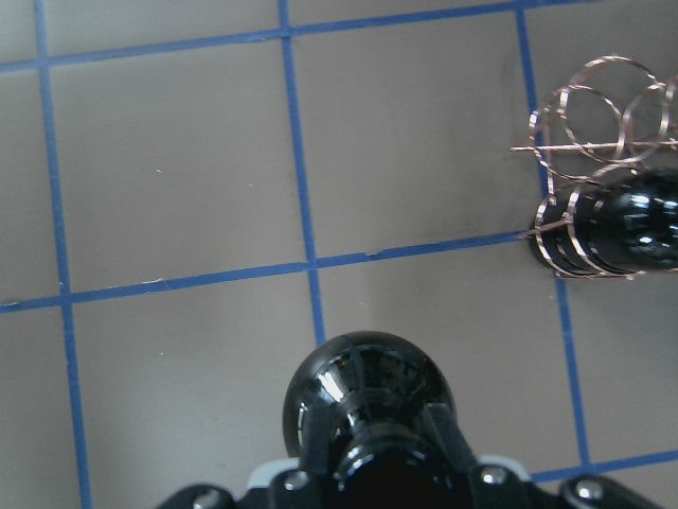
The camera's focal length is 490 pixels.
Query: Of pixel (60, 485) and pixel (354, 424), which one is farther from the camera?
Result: Pixel (60, 485)
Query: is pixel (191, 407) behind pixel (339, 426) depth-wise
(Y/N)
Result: Y
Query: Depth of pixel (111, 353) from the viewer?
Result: Roughly 47.5cm
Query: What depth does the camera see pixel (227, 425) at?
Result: Roughly 47.5cm
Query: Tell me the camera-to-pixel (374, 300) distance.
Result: Roughly 48.6cm
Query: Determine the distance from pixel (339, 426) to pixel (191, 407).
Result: Roughly 36.5cm
